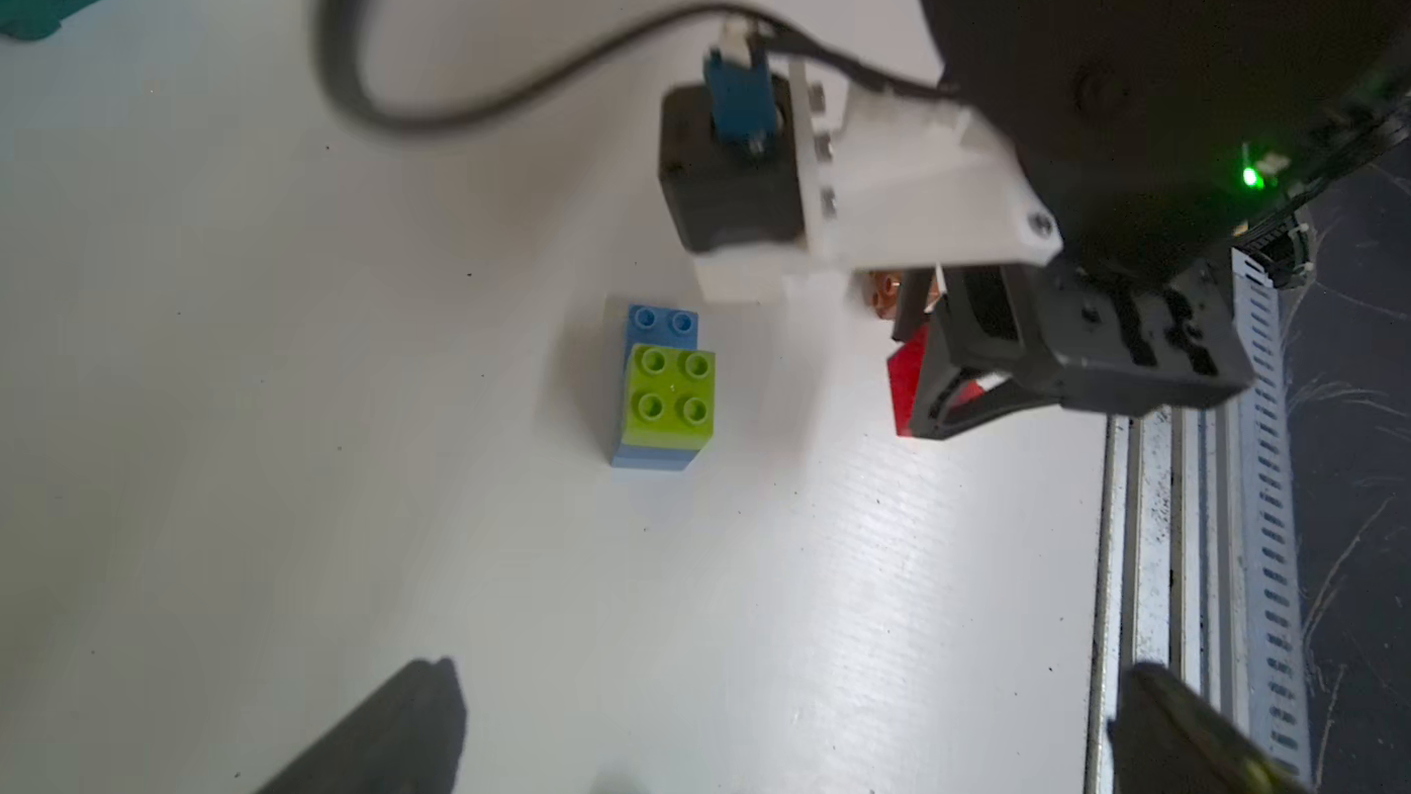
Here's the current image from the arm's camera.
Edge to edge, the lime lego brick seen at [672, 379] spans 3 cm.
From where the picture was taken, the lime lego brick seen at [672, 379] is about 27 cm away.
